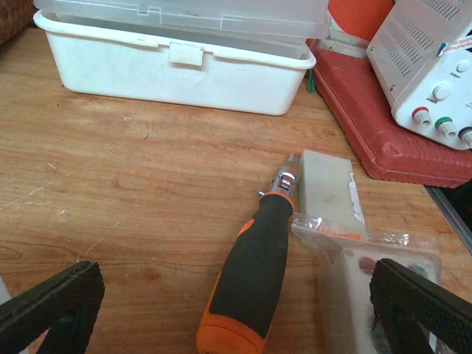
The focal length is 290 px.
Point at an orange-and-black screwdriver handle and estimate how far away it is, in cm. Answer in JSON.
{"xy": [254, 273], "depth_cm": 15.7}
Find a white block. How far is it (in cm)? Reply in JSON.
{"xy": [328, 184], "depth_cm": 24.6}
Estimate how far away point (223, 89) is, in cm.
30.3
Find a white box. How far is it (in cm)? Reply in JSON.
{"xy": [177, 63], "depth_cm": 27.6}
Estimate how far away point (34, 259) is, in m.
0.174
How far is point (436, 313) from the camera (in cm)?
6.4
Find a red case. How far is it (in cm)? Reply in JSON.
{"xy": [383, 140], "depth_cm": 27.2}
